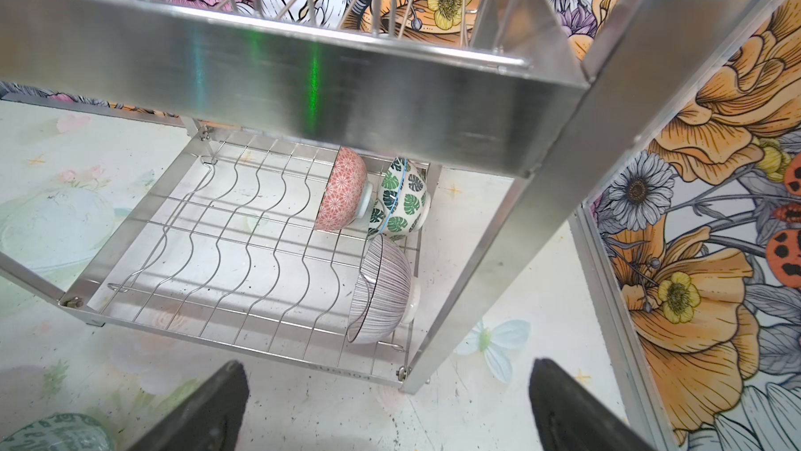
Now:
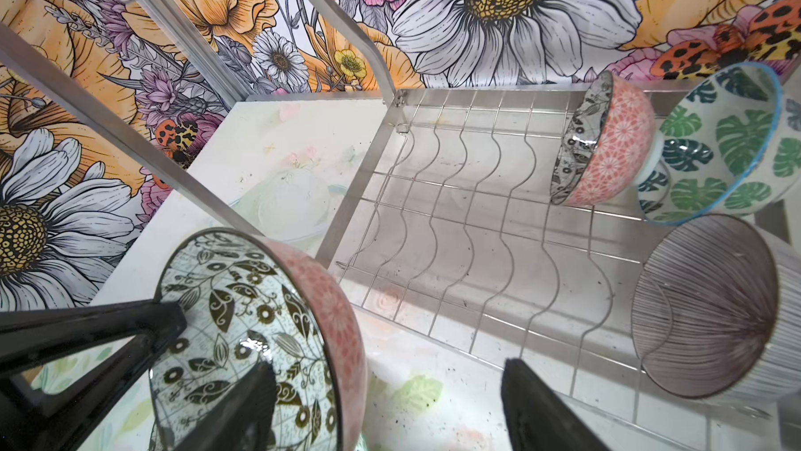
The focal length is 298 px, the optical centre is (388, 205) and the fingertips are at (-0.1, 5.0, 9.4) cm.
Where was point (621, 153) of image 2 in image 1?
[341, 196]
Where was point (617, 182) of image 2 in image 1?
[342, 214]
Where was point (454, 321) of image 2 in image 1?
[222, 325]
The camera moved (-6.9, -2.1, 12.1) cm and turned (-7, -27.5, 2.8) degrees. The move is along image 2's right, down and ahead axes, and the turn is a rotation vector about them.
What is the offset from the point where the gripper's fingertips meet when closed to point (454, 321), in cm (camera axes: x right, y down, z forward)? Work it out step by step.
Match in image 1: (222, 325)
Lens distortion: small
With the camera's turn undone = (222, 325) rotated by (7, 27.5, -2.8) degrees = (387, 276)
Shift in x = 387 − 454 = -67 px
Pixels from centre = 387 − 388 = -1 px
Depth = (focal length × move right − pixels from centre × move ahead) ÷ shift = (298 × (-6.9) − (-1) × 12.1) ÷ (-67) = (-2056.2 − (-12.1)) ÷ (-67) = -2044.1 ÷ (-67) = 30.5 cm
Right of the camera ≈ 6.7 cm
Down from the camera ≈ 11.1 cm
Offset = (right, down, depth) − fingertips = (6.7, 11.1, 30.5) − (-0.1, 5.0, 9.4) = (6.8, 6.1, 21.1) cm
Between the fingers? no
